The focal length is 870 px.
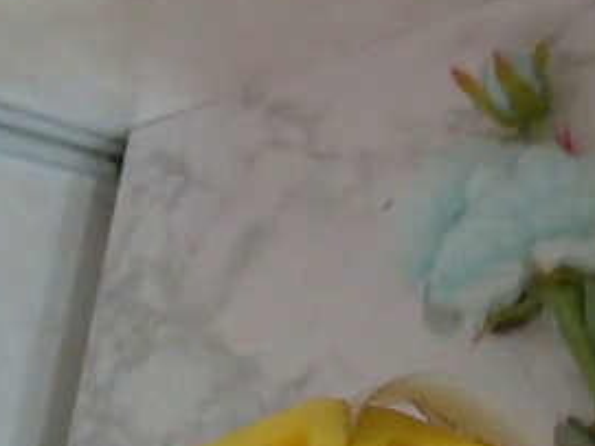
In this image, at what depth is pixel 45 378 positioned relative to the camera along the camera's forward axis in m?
0.73

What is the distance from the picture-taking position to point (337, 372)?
42.4cm

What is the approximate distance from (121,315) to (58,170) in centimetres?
17.6

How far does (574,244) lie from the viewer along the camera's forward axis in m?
0.25

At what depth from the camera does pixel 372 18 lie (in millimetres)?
426

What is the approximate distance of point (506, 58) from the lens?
0.37 metres

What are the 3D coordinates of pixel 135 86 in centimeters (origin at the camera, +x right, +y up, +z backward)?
(-11.1, 9.4, -59.4)

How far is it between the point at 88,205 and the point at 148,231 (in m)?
0.15

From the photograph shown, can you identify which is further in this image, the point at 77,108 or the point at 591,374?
the point at 77,108

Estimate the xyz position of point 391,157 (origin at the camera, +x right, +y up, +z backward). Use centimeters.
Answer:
(4.7, 3.3, -42.4)

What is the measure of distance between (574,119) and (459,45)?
0.09 meters

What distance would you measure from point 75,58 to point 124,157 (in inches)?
8.33

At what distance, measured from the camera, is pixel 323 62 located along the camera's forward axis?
1.613ft

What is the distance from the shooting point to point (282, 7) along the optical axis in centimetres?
42.6

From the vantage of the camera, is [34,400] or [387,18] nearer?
[387,18]

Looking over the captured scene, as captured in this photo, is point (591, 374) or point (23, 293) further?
point (23, 293)

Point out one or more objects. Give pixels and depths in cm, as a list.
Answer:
- pale bloom [519, 220]: 26.0 cm

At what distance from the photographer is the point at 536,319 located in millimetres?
331
